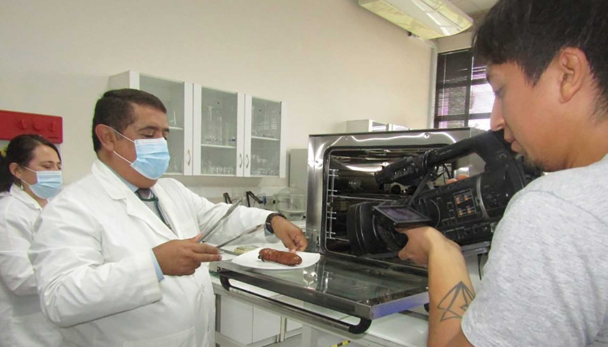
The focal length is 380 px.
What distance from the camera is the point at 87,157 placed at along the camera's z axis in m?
2.56

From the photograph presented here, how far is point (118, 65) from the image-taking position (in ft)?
8.79

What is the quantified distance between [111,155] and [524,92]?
4.25ft

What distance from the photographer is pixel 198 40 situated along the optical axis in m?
3.13

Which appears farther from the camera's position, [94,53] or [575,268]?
[94,53]

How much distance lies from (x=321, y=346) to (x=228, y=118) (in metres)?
1.92

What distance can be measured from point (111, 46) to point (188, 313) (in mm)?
2129

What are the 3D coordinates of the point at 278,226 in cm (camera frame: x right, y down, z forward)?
(-10, 21, 155)

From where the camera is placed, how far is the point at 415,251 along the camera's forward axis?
2.64 feet

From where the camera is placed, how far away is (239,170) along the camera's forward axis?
306 cm

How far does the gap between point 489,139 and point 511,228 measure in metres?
0.53

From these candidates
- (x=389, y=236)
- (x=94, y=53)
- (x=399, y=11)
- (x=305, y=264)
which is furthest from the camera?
(x=399, y=11)

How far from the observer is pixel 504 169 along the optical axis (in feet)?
2.75

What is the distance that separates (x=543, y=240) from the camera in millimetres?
427

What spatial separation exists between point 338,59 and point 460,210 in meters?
3.76

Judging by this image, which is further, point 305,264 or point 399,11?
point 399,11

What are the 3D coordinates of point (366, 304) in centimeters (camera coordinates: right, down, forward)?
(15, 30, 89)

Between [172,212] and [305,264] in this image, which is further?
[172,212]

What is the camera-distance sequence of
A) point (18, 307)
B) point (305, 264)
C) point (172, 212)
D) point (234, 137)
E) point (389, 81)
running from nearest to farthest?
point (305, 264) < point (172, 212) < point (18, 307) < point (234, 137) < point (389, 81)

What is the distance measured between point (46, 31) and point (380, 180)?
2.35 meters

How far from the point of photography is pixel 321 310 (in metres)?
1.19

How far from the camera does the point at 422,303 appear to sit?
104 cm

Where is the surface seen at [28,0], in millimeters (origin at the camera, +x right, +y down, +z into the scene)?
(-1635, -1025, 2268)
